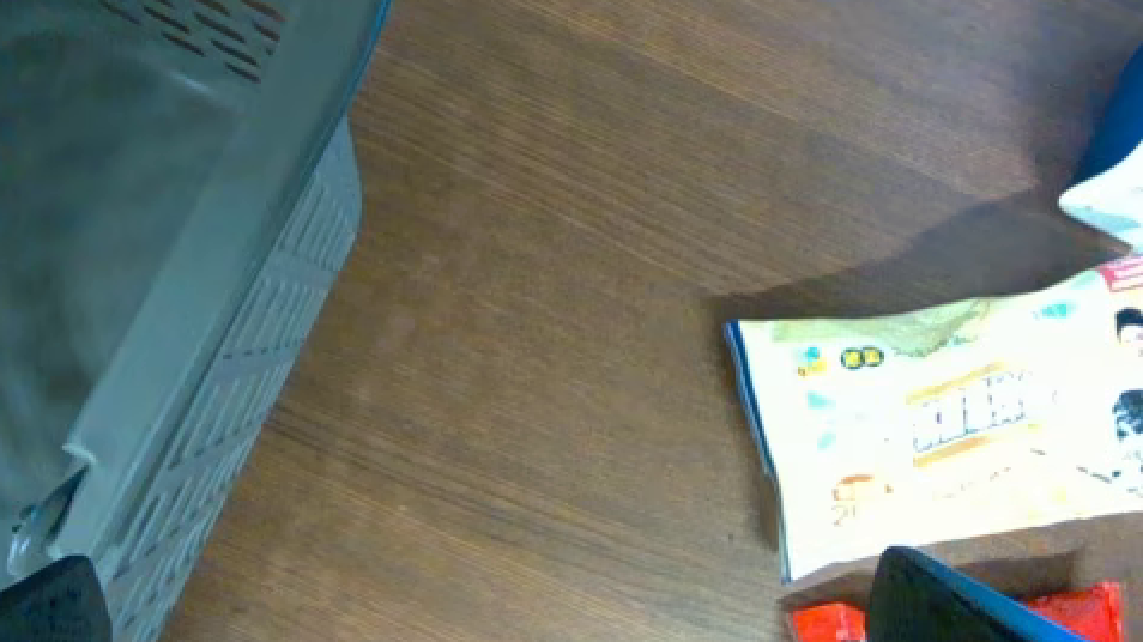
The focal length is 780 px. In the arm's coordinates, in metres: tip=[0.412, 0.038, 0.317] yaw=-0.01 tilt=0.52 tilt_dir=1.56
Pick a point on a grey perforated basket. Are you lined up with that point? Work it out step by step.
Grey perforated basket: at (46, 65)
Where the gripper would land: (490, 421)
Error right in the picture ≈ -0.233 m
Error up in the picture ≈ 0.185 m
Picture right, in the arm's axes = (cos(yaw), sin(yaw)) = (cos(-0.01), sin(-0.01)) = (1.000, -0.010)
Picture up, in the arm's axes = (-sin(yaw), cos(yaw)) = (0.010, 1.000)
Move = error right · picture right + error up · picture up = -0.233 · (1.000, -0.010) + 0.185 · (0.010, 1.000) = (-0.231, 0.187) m
Target = tip + move = (0.412, 0.038) + (-0.231, 0.187) = (0.181, 0.225) m
Length of the move = √((-0.231)² + 0.187²) = 0.297 m
Lined up (within 0.02 m)? 0.297 ≥ 0.02, so no
